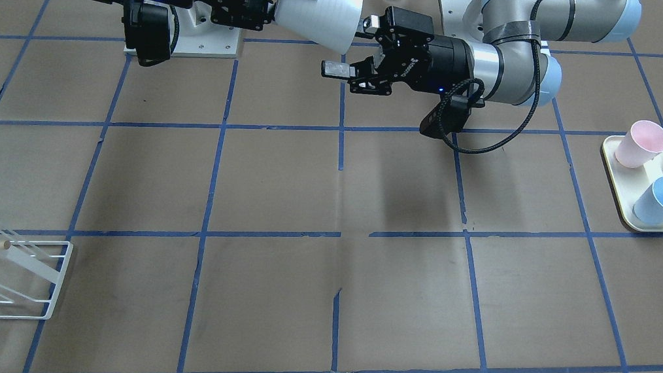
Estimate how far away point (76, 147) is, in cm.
91.0
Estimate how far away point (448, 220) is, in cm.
87.1
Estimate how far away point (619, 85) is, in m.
1.066
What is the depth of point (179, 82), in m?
1.007
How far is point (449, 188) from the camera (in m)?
0.910
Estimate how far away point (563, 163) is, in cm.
94.9
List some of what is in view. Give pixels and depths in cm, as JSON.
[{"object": "grey plastic cup", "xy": [331, 21], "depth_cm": 49.2}, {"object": "pink plastic cup", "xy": [645, 140], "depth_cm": 93.8}, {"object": "white wire cup rack", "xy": [50, 259], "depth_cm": 79.7}]
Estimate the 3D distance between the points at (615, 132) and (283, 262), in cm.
74.8
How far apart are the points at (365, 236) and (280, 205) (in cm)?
17.6
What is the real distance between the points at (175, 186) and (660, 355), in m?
0.922
